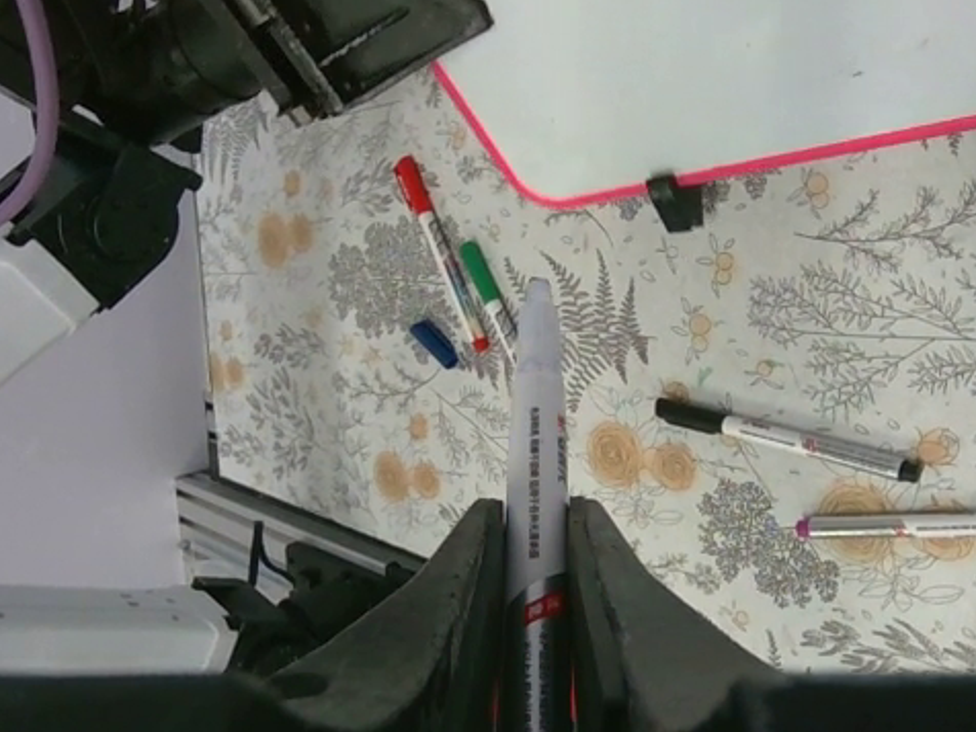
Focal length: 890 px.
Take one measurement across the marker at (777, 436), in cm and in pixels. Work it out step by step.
Actual size ~ 13.9 cm
Edge pixels: (657, 406), (920, 472)
Size in pixels = sqrt((920 - 657)**2 + (472 - 406)**2) = 271 px
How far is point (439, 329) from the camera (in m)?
0.607
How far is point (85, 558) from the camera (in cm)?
86.0
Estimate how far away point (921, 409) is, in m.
0.403
